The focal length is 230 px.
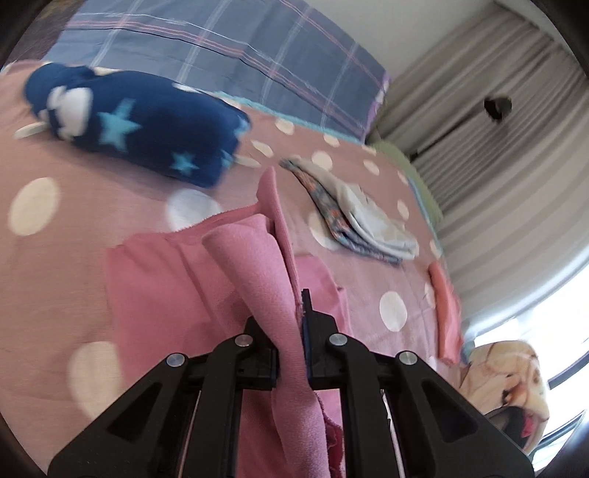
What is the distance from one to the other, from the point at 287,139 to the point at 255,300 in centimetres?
63.5

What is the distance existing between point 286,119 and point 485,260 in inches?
46.15

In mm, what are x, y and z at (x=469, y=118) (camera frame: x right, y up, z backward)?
(993, 676, -837)

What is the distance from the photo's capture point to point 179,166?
0.658 feet

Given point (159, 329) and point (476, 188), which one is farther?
point (476, 188)

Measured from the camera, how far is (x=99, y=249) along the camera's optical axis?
14.5 cm

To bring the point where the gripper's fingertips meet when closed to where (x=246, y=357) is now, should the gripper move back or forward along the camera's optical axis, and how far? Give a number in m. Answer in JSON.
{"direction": "back", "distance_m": 0.055}

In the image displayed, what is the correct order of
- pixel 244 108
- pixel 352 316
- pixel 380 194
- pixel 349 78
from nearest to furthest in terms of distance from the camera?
1. pixel 352 316
2. pixel 244 108
3. pixel 380 194
4. pixel 349 78

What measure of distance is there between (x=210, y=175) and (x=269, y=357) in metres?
0.202

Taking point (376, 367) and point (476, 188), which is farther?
point (476, 188)

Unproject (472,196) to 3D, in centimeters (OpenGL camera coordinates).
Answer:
(95.3, 22.5, -90.6)

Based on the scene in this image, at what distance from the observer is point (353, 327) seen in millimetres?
281

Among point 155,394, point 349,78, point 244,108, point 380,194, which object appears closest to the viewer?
point 155,394

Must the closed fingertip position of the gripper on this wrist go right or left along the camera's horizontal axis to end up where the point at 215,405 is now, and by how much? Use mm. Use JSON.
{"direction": "left", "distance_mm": 22}

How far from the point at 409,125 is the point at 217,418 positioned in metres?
1.508

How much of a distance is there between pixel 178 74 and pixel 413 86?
1360mm

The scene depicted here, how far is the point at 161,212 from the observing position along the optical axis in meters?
0.205

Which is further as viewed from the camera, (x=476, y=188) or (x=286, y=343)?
(x=476, y=188)

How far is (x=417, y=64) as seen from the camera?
3.273 ft

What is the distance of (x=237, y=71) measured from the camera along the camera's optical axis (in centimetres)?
59.5

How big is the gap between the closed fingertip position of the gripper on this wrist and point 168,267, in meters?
0.118

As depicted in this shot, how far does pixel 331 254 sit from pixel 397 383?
0.278 m

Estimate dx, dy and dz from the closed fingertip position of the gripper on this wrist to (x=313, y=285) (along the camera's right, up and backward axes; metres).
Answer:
(0.026, -0.022, -0.144)

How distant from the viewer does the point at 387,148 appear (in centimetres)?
109.3

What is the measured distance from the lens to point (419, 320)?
0.370 metres

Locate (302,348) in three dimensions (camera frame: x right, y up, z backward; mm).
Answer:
(4, -44, -84)

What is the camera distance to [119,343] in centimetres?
12.1
